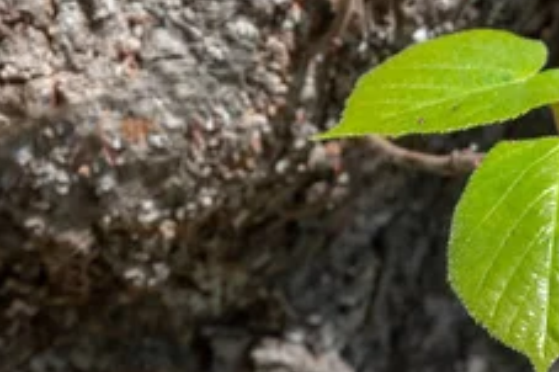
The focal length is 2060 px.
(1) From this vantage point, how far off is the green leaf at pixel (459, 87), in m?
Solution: 0.354 meters
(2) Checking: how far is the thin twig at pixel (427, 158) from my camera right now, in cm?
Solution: 45.0 centimeters
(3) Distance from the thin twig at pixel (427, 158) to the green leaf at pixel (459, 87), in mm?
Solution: 96 millimeters
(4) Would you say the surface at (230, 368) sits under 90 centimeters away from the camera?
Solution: yes
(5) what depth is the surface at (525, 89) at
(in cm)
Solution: 34.7 centimeters
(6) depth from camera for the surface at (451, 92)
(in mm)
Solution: 353 millimeters
